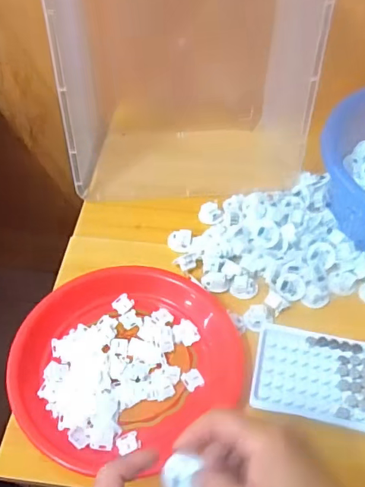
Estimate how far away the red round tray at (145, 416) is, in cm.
49.1
